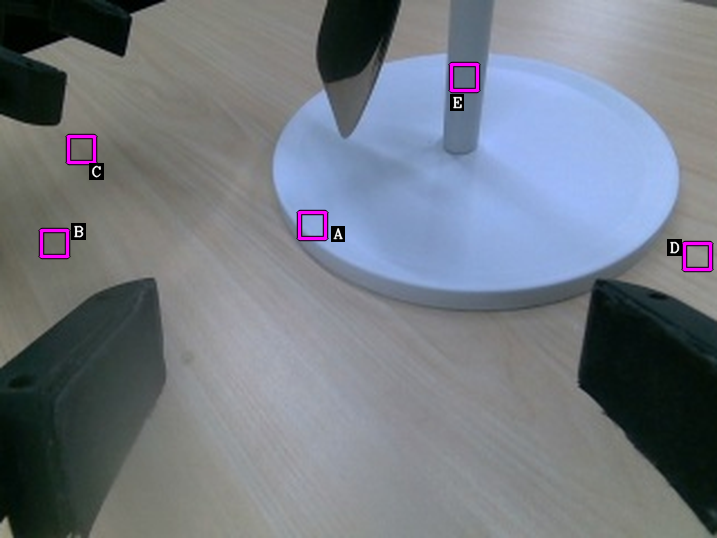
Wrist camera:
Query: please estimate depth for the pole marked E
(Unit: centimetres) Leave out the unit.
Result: 23.2
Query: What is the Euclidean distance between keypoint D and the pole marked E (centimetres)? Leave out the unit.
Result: 13.1
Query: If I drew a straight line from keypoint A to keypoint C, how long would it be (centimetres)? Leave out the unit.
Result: 19.4
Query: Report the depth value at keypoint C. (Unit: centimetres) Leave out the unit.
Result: 31.8
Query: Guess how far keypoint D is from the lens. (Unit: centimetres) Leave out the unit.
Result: 22.2
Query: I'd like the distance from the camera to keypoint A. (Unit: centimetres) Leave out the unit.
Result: 23.5
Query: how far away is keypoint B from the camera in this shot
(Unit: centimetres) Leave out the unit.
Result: 25.6
